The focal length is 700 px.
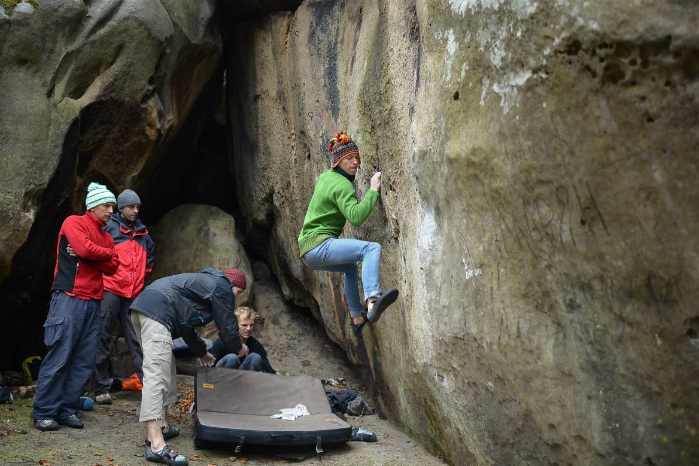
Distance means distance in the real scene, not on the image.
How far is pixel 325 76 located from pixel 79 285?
3.44m

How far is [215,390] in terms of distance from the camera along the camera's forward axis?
19.9 ft

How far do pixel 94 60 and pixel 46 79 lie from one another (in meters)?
0.57

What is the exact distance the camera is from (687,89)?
3.31m

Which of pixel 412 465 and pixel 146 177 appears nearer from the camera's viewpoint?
pixel 412 465

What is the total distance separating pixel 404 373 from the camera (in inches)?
239

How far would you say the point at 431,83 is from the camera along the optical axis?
15.7ft

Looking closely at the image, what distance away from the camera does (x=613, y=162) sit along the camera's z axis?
140 inches

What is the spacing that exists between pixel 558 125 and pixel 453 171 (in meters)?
0.92

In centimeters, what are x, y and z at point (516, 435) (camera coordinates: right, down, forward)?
(103, 125, 434)

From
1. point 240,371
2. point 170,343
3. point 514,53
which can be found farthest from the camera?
point 240,371

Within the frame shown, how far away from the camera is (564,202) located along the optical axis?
3797 mm

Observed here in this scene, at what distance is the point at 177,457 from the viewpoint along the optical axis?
512 centimetres

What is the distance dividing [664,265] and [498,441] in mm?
1678

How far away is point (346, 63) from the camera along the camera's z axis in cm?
711

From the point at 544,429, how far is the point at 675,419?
78 centimetres

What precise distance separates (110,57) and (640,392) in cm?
625

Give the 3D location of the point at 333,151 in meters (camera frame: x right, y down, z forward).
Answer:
(-0.14, -0.72, 6.13)

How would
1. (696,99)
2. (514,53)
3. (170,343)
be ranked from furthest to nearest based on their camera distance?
(170,343)
(514,53)
(696,99)

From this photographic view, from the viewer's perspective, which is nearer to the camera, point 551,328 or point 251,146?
point 551,328

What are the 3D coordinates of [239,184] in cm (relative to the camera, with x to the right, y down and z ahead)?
(-162, -72, 1036)

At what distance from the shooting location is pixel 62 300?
578 centimetres
